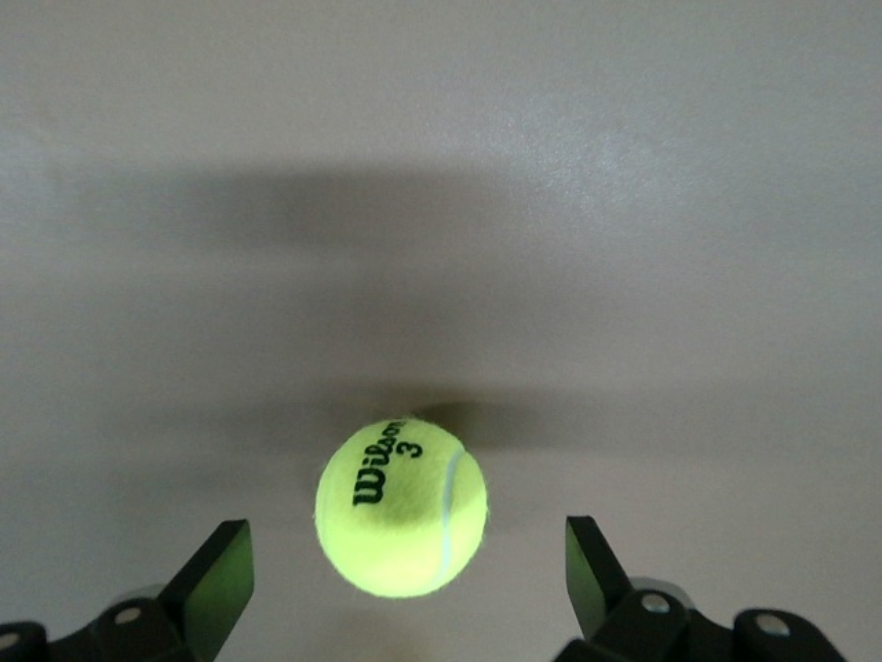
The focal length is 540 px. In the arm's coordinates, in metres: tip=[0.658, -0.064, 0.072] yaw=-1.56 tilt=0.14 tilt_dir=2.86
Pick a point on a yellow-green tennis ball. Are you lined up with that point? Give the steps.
Yellow-green tennis ball: pixel (401, 508)
Where the gripper would land: (416, 481)
Error right in the picture ≈ -0.005 m
Error up in the picture ≈ -0.007 m
Picture right, in the arm's axes = (cos(yaw), sin(yaw)) = (cos(-1.56), sin(-1.56)) = (0.011, -1.000)
Picture up, in the arm's axes = (-sin(yaw), cos(yaw)) = (1.000, 0.011)
Move = error right · picture right + error up · picture up = -0.005 · (0.011, -1.000) + (-0.007) · (1.000, 0.011) = (-0.007, 0.005) m
Target = tip + move = (0.658, -0.064) + (-0.007, 0.005) = (0.651, -0.059) m
Length of the move = √((-0.007)² + 0.005²) = 0.009 m
Lined up (within 0.02 m)? 0.009 < 0.02, so yes
